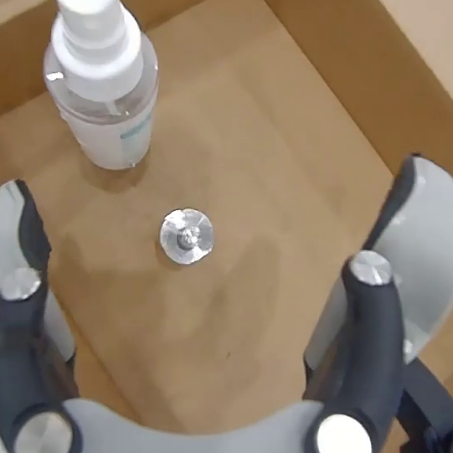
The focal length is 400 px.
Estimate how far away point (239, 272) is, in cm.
22.3
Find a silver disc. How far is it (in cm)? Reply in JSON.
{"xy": [186, 235], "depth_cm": 21.8}
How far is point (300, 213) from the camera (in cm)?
23.4
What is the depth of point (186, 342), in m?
0.21
